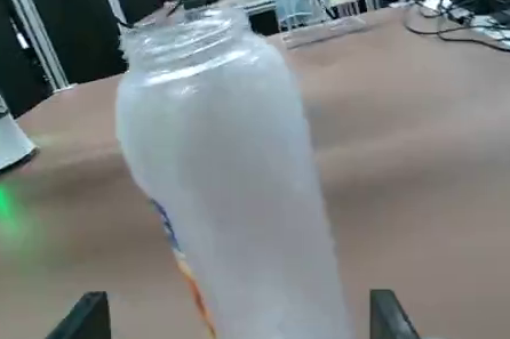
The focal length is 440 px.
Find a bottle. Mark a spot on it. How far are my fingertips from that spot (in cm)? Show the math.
Where the fingertips would meet: at (243, 292), depth ≈ 15.6 cm
Bottle: at (214, 135), depth ≈ 17.5 cm
Forward = object depth − fingertip depth = 17.5 − 15.6 = 1.9 cm
Right of the fingertips ≈ -1.3 cm
Down from the fingertips ≈ -5.6 cm
Total distance = √(forward² + right² + down²) = √(1.9² + (-1.3)² + (-5.6)²) = 6.1 cm
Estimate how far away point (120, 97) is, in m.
0.185
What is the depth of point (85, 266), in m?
0.471
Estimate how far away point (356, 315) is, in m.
0.327
